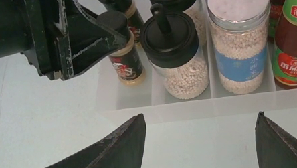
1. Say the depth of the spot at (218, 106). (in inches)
about 13.3 in
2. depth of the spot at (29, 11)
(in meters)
about 0.243 m
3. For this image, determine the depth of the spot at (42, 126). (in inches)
about 17.8 in
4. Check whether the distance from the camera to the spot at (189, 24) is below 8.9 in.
no
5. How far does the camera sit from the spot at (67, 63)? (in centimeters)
about 28.3 cm
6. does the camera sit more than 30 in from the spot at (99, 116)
no
